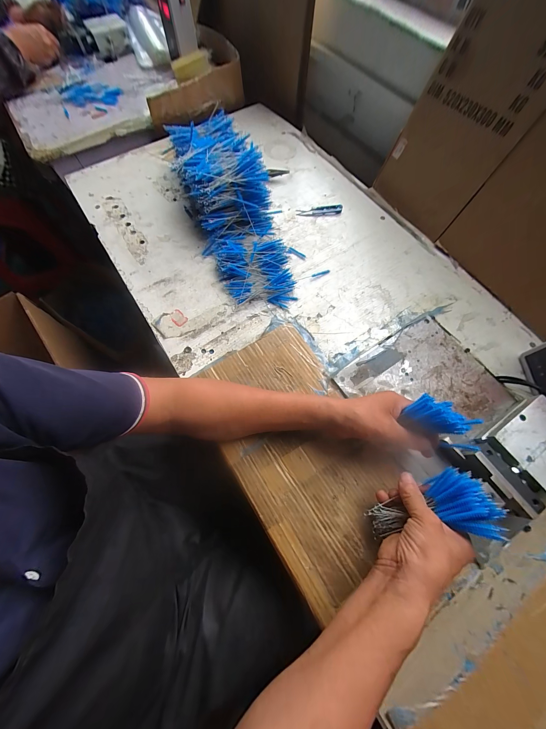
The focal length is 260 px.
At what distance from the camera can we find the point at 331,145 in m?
0.78

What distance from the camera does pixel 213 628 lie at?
1.226 ft

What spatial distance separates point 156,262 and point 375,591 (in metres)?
0.63

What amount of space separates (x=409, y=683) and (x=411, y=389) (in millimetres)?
362

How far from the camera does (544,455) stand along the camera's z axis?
1.150 feet

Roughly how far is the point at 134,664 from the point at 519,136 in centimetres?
87.4

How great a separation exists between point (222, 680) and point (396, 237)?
0.82m

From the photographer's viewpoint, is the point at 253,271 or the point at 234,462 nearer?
the point at 234,462

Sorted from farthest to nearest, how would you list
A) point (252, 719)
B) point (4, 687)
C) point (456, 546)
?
1. point (456, 546)
2. point (252, 719)
3. point (4, 687)

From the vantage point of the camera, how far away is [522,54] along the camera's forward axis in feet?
1.41

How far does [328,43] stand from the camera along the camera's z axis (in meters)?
0.67

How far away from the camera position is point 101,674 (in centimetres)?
20.5

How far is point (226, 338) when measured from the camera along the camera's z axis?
473mm

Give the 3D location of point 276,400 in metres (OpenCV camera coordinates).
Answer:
(0.005, 0.050, 0.359)

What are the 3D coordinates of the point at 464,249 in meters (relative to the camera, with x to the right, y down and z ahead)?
(0.398, -0.238, 0.532)

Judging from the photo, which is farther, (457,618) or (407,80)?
(407,80)

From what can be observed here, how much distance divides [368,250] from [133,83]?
80.4 centimetres

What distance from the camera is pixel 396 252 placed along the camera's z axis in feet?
1.83

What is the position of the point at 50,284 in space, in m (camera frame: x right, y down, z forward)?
(-1.038, -0.373, 1.195)

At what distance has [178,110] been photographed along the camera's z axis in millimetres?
647

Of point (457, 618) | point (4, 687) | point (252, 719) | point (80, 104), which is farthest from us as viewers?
point (80, 104)

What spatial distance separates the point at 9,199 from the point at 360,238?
126.4cm

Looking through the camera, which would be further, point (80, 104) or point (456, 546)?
point (80, 104)
